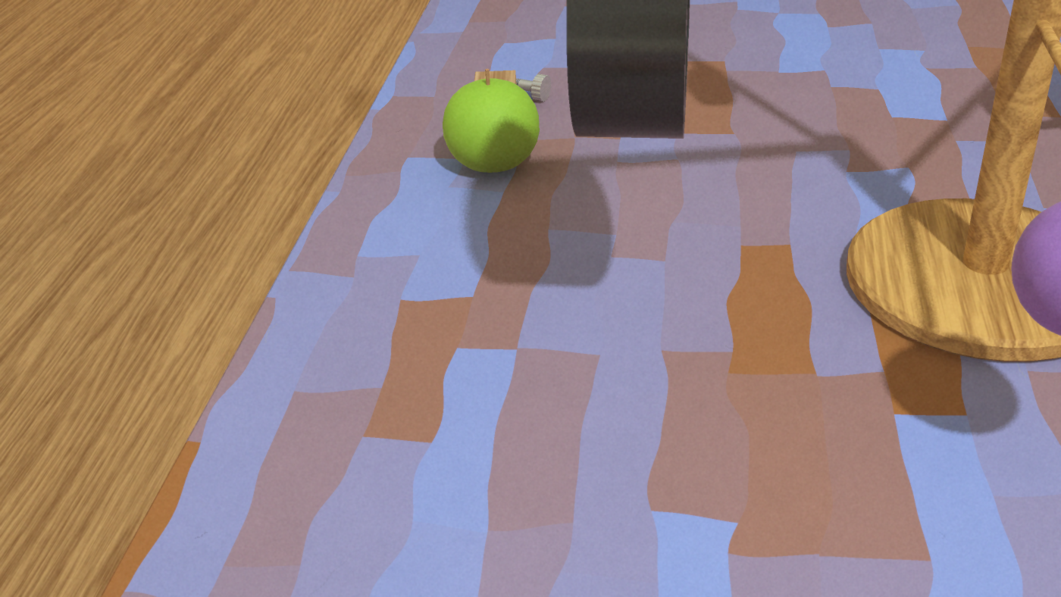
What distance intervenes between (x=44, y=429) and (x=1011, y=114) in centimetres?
143.1

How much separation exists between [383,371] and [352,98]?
196.1 centimetres

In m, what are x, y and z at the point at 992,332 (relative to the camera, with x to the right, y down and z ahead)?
(0.229, 0.017, 0.581)

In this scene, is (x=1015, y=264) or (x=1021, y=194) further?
(x=1021, y=194)

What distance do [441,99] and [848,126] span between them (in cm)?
29.1

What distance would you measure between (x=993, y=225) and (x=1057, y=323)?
16.9cm

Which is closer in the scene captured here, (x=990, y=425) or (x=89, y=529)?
(x=990, y=425)

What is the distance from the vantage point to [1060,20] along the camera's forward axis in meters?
0.544

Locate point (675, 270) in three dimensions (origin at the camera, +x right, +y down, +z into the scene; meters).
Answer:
(0.082, -0.016, 0.665)

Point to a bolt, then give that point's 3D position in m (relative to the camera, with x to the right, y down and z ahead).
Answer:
(536,86), at (0.005, -0.152, 0.842)

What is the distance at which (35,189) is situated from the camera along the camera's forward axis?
222.0 cm

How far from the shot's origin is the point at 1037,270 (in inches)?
17.51

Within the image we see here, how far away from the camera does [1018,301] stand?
0.602 meters

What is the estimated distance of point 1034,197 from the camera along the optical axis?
71.2 cm

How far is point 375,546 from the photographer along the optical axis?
502 mm

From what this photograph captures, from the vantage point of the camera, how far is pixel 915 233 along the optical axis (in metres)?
0.659

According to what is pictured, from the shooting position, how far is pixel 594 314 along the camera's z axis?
0.633 metres
